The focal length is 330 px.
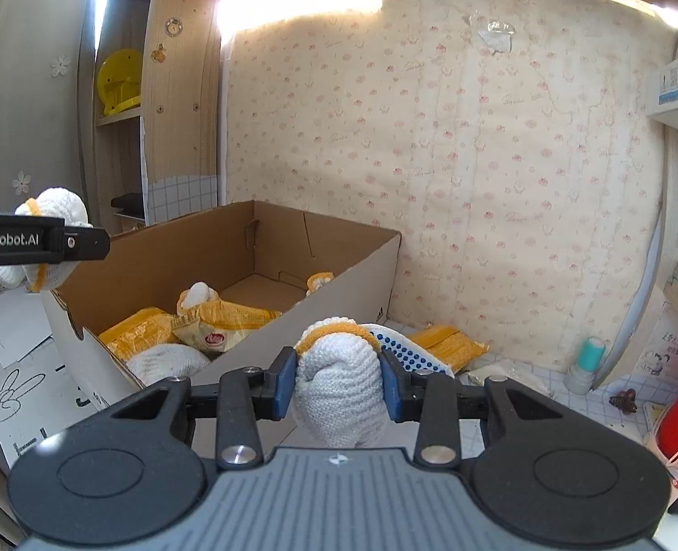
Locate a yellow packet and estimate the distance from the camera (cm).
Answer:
[453, 345], 32.7 cm

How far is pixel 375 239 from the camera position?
0.396m

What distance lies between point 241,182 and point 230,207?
0.062 meters

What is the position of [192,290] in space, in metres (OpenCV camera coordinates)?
(-0.151, 0.016, 0.328)

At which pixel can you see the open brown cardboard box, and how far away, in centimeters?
(357, 270), 29.2 centimeters

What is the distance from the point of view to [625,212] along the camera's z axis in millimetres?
242

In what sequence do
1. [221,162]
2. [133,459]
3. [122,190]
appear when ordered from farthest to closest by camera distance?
[122,190]
[221,162]
[133,459]

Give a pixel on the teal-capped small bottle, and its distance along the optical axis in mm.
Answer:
(587, 365), 290 mm

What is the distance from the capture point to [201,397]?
0.273 feet

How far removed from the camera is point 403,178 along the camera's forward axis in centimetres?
35.6

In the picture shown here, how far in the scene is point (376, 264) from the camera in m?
0.333

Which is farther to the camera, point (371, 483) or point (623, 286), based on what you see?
point (623, 286)

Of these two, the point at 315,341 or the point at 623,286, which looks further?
the point at 623,286

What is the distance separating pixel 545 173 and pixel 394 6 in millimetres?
241

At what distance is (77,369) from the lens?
218 millimetres

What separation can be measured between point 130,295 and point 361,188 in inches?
11.32

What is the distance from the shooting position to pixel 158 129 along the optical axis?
37.8 centimetres

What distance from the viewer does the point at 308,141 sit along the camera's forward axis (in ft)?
1.310

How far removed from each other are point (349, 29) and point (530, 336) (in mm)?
417

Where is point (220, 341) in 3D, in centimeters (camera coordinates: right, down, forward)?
(-10.0, 5.6, 27.0)
